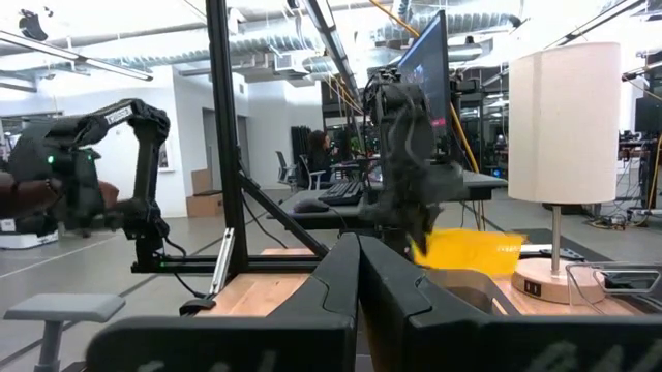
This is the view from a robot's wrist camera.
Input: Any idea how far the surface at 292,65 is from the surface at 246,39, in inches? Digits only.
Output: 34.5
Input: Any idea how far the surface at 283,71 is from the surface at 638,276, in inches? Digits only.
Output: 202.8
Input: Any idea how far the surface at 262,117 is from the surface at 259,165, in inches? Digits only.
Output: 30.8
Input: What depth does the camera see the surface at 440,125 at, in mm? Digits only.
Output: 1085
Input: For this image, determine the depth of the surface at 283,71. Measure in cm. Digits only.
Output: 518.1
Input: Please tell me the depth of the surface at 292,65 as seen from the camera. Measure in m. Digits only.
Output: 5.136
